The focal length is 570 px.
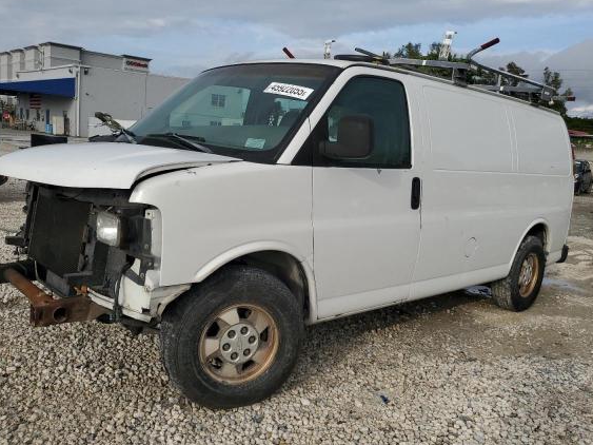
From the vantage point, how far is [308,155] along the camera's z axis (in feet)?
11.5

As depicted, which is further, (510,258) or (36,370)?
(510,258)

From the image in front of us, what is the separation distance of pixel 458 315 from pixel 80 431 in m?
3.93

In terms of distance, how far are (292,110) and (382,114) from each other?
80 cm

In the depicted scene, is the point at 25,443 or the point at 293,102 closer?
the point at 25,443

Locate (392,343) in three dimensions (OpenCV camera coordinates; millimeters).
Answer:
(803, 1010, 4789)

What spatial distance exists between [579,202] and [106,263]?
20.7 meters

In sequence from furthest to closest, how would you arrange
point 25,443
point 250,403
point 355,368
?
point 355,368 > point 250,403 > point 25,443

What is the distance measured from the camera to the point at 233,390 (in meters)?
3.35

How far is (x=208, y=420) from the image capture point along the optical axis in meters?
3.31

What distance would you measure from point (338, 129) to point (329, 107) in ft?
0.74

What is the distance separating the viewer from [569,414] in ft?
12.5

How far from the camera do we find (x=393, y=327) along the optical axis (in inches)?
204

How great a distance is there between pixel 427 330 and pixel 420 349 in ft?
1.73

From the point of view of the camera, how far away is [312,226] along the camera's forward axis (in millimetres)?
3564

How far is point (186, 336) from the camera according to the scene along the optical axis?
3093 millimetres

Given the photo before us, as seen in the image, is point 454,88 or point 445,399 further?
point 454,88

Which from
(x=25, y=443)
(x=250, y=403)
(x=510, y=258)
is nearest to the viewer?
(x=25, y=443)

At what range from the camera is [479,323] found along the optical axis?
5621 mm

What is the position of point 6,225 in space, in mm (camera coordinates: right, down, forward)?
(-4243, 38, 8179)

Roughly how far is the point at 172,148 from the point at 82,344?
66.0 inches

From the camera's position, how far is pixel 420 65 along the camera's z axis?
510cm

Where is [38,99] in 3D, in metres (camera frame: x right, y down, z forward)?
(-21.89, -10.41, 47.24)
